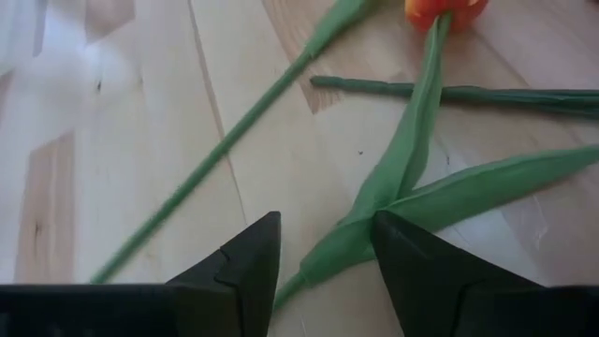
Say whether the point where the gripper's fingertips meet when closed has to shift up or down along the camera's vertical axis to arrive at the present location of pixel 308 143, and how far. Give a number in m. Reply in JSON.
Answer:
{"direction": "up", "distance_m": 0.029}

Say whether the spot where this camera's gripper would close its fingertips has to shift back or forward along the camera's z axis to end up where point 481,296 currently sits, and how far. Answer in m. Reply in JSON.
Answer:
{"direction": "back", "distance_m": 0.055}

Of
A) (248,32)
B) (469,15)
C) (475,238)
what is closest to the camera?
(475,238)

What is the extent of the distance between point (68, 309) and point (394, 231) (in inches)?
3.02

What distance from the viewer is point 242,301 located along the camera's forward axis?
60 millimetres

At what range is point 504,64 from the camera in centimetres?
10.7

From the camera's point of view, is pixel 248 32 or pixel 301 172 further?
pixel 248 32

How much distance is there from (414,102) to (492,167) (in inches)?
1.35

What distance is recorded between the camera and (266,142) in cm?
12.4

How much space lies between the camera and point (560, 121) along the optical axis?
9.7 cm

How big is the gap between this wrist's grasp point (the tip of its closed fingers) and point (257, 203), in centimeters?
2.8

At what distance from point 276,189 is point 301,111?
0.111ft

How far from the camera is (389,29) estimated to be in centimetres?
12.8

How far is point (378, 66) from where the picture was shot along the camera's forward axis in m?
0.123

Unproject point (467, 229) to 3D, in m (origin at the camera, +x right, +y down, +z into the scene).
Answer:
(0.052, 0.019, 0.094)

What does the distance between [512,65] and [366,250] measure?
0.083 meters

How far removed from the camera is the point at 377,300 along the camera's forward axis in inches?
3.74

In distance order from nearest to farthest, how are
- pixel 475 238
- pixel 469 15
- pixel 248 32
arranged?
pixel 475 238
pixel 469 15
pixel 248 32

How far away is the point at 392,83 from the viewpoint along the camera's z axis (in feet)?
0.382

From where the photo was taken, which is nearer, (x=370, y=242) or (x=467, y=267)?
(x=467, y=267)

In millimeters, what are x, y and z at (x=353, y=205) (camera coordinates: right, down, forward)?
(18, 12, 106)

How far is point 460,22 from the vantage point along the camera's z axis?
4.53 inches

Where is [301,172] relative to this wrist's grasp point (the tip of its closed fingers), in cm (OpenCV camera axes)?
(-1.0, -1.7, 0.6)

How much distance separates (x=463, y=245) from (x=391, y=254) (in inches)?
0.90

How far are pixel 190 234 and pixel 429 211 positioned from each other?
88 millimetres

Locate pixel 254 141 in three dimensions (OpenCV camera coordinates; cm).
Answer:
(-1.9, -1.2, 12.6)
